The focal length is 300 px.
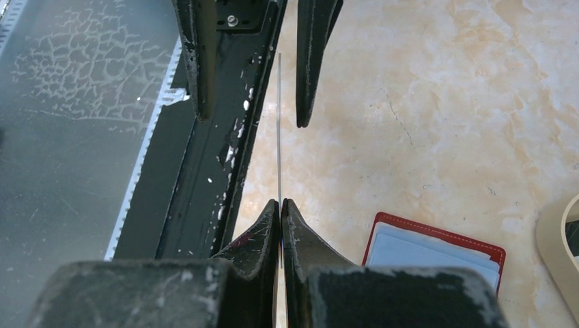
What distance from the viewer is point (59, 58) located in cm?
44.8

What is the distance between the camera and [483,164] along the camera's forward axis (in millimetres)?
260

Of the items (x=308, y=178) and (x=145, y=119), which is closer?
(x=308, y=178)

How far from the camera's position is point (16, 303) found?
340 millimetres

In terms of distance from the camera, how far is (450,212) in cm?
25.6

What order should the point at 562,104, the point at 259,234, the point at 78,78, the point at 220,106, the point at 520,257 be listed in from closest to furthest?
the point at 259,234 < the point at 520,257 < the point at 562,104 < the point at 220,106 < the point at 78,78

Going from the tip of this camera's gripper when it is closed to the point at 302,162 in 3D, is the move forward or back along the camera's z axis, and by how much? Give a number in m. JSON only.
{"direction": "forward", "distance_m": 0.156}

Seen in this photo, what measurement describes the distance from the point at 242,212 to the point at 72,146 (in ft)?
0.862

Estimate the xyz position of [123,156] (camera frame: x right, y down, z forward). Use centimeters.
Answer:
(-20.4, -1.2, 36.1)

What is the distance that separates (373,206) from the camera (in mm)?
274

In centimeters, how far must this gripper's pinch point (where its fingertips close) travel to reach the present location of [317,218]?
14.2

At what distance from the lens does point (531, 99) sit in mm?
265

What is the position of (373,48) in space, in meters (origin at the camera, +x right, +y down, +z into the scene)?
(0.092, -0.129, 0.321)

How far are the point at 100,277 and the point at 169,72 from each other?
396 mm

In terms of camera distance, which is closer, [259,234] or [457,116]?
[259,234]

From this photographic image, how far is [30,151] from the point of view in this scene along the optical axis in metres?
0.406

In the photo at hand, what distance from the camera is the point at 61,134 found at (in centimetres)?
40.0

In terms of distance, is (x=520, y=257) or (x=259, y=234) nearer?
(x=259, y=234)

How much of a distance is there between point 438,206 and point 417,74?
0.443 ft

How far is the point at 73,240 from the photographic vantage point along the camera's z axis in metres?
0.345

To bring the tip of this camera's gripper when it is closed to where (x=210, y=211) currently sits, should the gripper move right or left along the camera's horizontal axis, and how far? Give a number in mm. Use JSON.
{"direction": "left", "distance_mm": 80}

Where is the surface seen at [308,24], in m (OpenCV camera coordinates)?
(0.007, -0.053, 0.111)

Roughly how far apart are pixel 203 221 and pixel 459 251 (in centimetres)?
24.2

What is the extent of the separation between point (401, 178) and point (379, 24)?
178 mm

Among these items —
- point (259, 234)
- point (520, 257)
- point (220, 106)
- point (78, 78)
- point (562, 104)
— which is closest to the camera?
point (259, 234)

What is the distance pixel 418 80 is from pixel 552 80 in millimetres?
113

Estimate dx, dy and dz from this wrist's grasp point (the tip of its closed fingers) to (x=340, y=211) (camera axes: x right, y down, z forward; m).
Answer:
(0.052, 0.023, 0.132)
